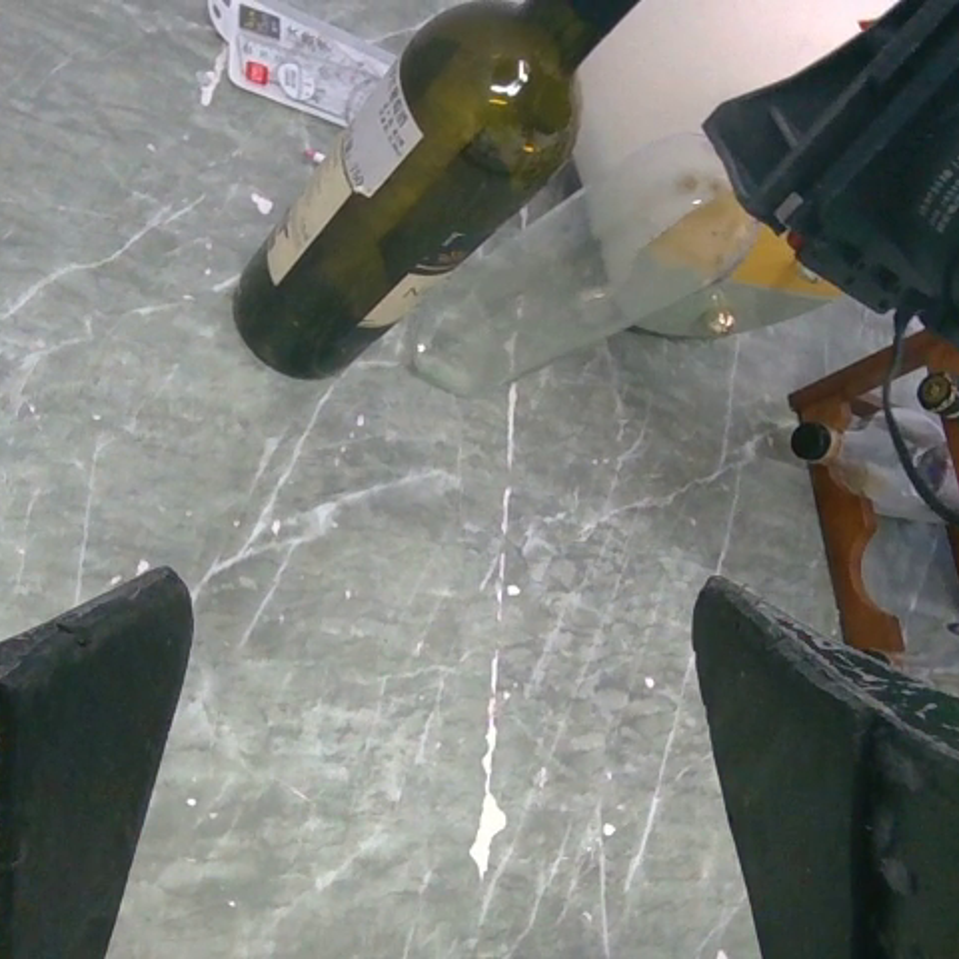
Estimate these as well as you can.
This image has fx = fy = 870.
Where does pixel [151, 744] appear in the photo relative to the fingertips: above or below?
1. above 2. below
2.
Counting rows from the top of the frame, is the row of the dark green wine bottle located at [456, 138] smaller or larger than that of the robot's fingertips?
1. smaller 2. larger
1.
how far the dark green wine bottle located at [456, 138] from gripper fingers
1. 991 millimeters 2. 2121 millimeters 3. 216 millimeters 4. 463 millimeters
3.
